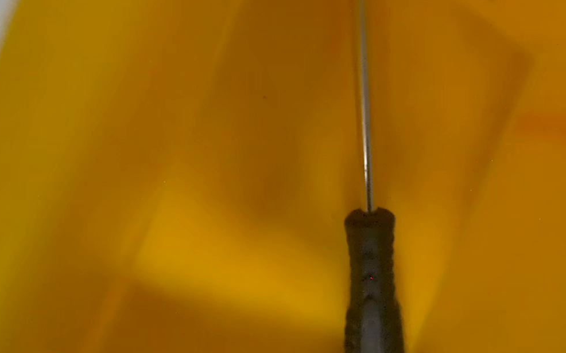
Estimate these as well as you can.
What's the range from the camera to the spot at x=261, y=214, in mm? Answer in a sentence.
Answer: From the viewpoint of this photo, the spot at x=261, y=214 is 122 mm away.
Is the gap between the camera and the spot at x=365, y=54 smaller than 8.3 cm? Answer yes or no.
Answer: no
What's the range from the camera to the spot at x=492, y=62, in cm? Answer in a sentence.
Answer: From the lens, the spot at x=492, y=62 is about 12.0 cm away.
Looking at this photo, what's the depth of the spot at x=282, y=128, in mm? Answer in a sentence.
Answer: The spot at x=282, y=128 lies at roughly 119 mm from the camera.
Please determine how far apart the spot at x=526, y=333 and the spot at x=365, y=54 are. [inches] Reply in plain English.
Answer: Straight-line distance, the spot at x=526, y=333 to the spot at x=365, y=54: 3.5 in.
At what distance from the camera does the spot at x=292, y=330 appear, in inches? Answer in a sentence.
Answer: The distance between the lens and the spot at x=292, y=330 is 5.1 in.
